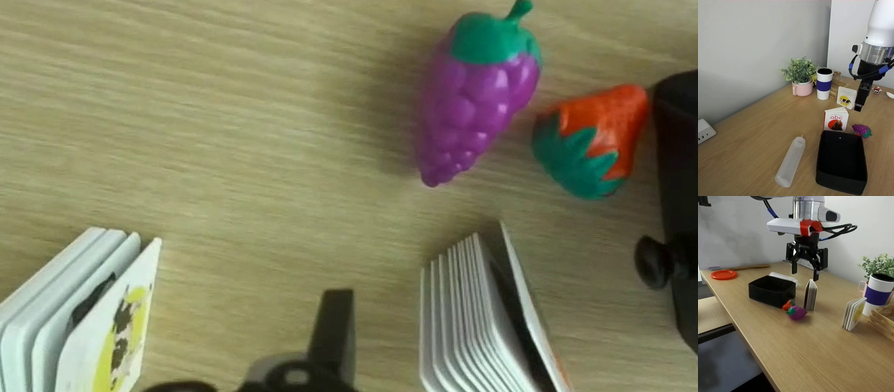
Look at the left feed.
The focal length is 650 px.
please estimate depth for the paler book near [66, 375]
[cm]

approximately 24.2 centimetres

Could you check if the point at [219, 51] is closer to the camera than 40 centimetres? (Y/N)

Y

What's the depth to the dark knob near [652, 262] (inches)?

approximately 10.3 inches

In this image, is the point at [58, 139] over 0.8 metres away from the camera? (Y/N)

N

